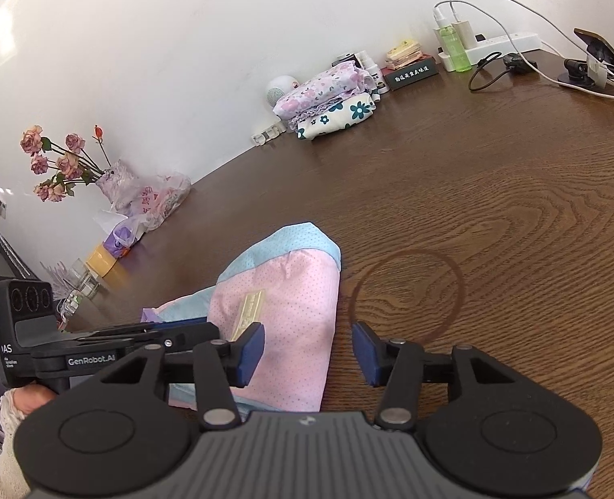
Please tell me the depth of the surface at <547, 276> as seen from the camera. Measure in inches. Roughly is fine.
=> Looks like 5 in.
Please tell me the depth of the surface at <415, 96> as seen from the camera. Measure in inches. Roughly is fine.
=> Looks like 17 in.
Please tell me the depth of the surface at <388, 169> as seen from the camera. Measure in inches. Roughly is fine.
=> Looks like 12 in.
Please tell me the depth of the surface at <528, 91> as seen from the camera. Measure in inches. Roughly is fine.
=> Looks like 10 in.
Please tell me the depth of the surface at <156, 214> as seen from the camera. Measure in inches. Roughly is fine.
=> Looks like 29 in.
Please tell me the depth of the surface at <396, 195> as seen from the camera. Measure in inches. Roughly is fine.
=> Looks like 10 in.
